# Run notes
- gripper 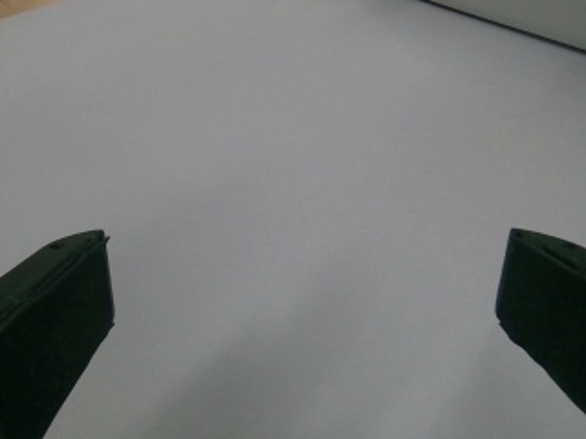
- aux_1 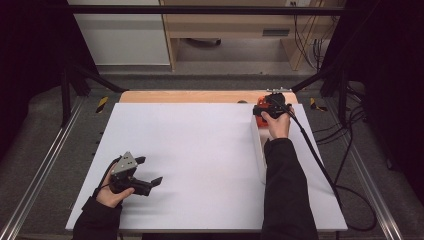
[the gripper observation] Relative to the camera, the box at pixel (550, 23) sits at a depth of 320 millimeters.
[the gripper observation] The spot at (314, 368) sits 139 millimeters from the camera.
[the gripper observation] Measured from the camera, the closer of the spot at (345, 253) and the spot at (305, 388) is the spot at (305, 388).
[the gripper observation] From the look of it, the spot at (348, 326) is 151 millimeters from the camera.
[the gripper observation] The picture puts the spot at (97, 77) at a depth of 248 millimeters.
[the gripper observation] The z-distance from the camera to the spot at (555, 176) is 221 millimeters.
